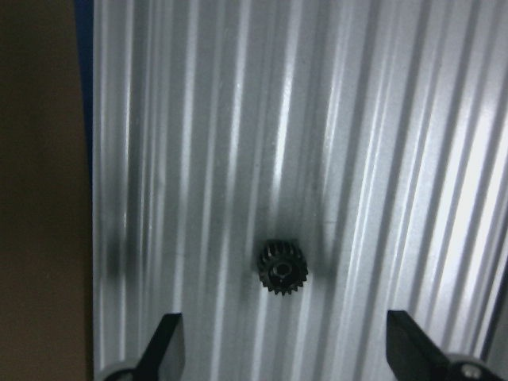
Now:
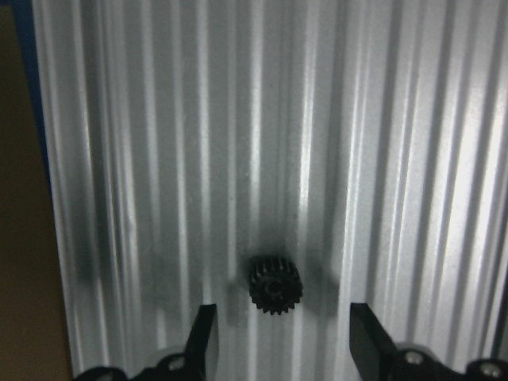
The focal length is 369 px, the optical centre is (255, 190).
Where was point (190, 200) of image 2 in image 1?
[218, 163]
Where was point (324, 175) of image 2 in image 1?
[345, 150]
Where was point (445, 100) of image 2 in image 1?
[464, 90]
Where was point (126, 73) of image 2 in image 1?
[171, 38]
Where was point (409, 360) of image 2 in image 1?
on the gripper
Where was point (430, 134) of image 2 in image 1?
[447, 121]
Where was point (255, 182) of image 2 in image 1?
[280, 152]
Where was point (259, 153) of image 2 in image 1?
[287, 125]
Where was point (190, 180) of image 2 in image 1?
[220, 144]
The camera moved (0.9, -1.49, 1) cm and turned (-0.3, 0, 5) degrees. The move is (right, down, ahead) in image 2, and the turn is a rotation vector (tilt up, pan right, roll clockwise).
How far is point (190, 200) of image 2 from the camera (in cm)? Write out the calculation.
Same point in image 1: (218, 163)
Lens distortion: small
Corrected for the turn = (218, 163) rotated by (0.3, 0, -5) degrees = (216, 164)
Shift in y = 164 - 200 = -36 px
Pixels from centre = 164 - 190 = -26 px
Depth = (focal length × move down - pixels from centre × move ahead) / shift = (369 × (-1.49) - (-26) × 1) / (-36) = (-549.81 - (-26)) / (-36) = -523.81 / (-36) = 14.6 cm
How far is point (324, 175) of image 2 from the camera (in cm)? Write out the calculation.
Same point in image 1: (345, 150)
Lens distortion: small
Corrected for the turn = (345, 150) rotated by (0.3, 0, -5) degrees = (341, 140)
Shift in y = 140 - 175 = -35 px
Pixels from centre = 140 - 190 = -50 px
Depth = (focal length × move down - pixels from centre × move ahead) / shift = (369 × (-1.49) - (-50) × 1) / (-35) = (-549.81 - (-50)) / (-35) = -499.81 / (-35) = 14.3 cm
